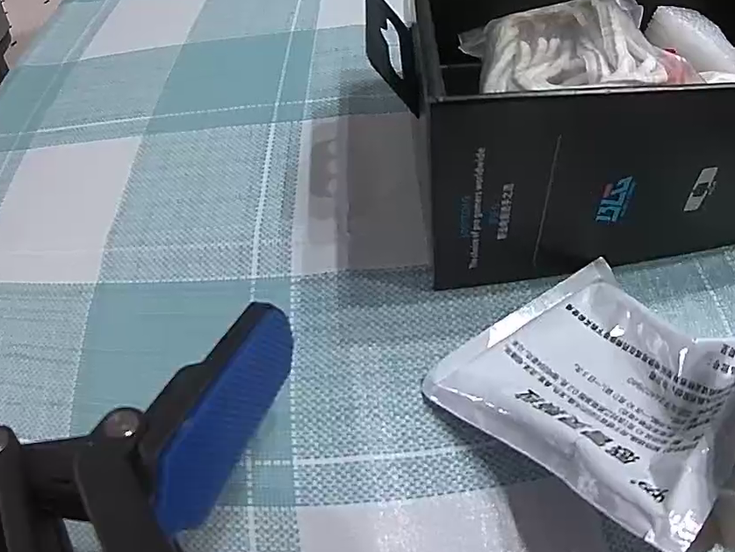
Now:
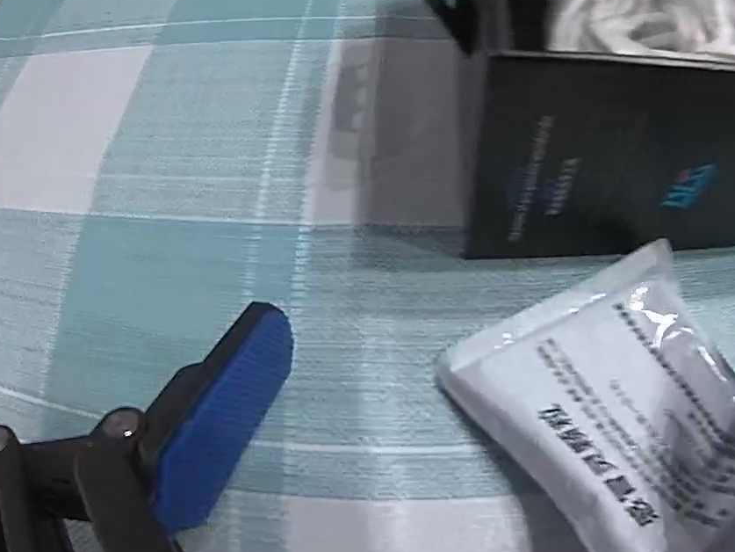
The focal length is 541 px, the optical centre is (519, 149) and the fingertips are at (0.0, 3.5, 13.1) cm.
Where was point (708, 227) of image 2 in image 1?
[643, 237]
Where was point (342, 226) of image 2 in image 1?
[327, 274]
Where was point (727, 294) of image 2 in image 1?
[674, 296]
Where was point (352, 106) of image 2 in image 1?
[326, 175]
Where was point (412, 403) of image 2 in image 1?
[402, 414]
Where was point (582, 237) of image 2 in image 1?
[533, 260]
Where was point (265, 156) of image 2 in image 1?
[254, 222]
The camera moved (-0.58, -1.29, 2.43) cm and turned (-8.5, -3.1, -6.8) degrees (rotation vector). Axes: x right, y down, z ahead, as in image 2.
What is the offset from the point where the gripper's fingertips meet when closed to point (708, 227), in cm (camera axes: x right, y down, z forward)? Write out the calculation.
Match in image 1: (643, 237)
Lens distortion: small
With the camera's turn undone = (643, 237) rotated by (8.5, 3.1, 6.8) degrees = (665, 172)
Shift in y = 172 - 227 = -55 px
Pixels from centre = 172 - 149 = 23 px
Depth = (focal length * move down - pixels from centre * move ahead) / shift = (541 * (-1.29) - 23 * 2.43) / (-55) = (-697.89 - 55.89) / (-55) = -753.78 / (-55) = 13.7 cm
Right of the camera: about 5.0 cm
Down from the camera: about 2.1 cm
Offset = (right, down, depth) - fingertips = (5.0, 2.1, 13.7) - (0.0, 3.5, 13.1) = (5.0, -1.4, 0.6) cm
Between the fingers? no
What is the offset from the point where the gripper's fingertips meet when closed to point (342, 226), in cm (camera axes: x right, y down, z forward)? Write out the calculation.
Match in image 1: (327, 274)
Lens distortion: large, but it mostly cancels out here
With the camera's turn undone = (327, 274) rotated by (8.5, 3.1, 6.8) degrees = (355, 170)
Shift in y = 170 - 226 = -56 px
Pixels from centre = 170 - 149 = 21 px
Depth = (focal length * move down - pixels from centre * move ahead) / shift = (541 * (-1.29) - 21 * 2.43) / (-56) = (-697.89 - 51.03) / (-56) = -748.92 / (-56) = 13.4 cm
Right of the camera: about -4.6 cm
Down from the camera: about 2.0 cm
Offset = (right, down, depth) - fingertips = (-4.6, 2.0, 13.4) - (0.0, 3.5, 13.1) = (-4.6, -1.5, 0.3) cm
Between the fingers? maybe
